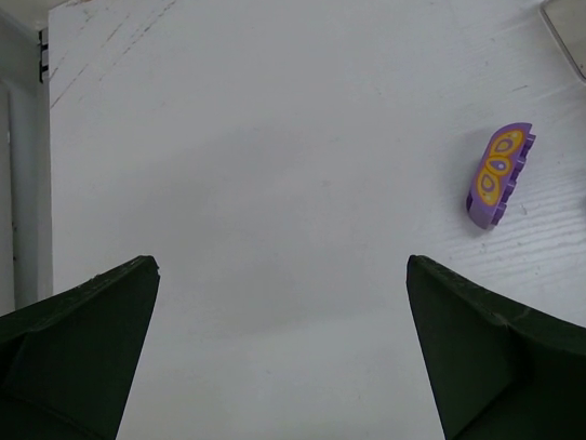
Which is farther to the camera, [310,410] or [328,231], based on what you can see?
[328,231]

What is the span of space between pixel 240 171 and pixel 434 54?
0.173 m

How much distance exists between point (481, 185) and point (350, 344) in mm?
130

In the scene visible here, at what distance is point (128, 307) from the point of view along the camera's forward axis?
12.7 centimetres

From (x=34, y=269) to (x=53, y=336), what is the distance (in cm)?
43.0

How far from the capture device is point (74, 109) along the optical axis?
0.409m

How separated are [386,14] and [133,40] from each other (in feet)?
0.796

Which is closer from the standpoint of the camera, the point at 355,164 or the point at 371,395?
the point at 371,395

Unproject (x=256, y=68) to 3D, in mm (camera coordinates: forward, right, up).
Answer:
(360, -31, 129)

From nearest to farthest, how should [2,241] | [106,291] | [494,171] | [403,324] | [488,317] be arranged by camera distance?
1. [488,317]
2. [106,291]
3. [494,171]
4. [403,324]
5. [2,241]

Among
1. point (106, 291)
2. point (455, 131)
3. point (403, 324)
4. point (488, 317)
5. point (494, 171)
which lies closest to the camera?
point (488, 317)

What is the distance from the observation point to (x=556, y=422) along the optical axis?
0.215 ft

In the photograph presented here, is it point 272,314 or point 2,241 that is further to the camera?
point 2,241

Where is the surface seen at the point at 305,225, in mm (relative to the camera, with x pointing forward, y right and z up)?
(310, 9, -4)

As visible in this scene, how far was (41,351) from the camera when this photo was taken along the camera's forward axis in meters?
0.085

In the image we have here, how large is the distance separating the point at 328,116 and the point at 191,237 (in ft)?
0.468

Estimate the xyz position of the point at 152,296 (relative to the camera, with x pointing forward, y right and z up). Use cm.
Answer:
(14.9, -4.9, -2.7)

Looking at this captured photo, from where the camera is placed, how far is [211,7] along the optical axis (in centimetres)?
39.3

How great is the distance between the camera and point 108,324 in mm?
115

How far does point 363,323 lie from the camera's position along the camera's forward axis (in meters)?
0.279

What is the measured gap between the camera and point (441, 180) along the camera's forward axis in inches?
11.42

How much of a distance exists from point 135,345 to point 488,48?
1.007 ft

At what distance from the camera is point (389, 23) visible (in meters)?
0.335
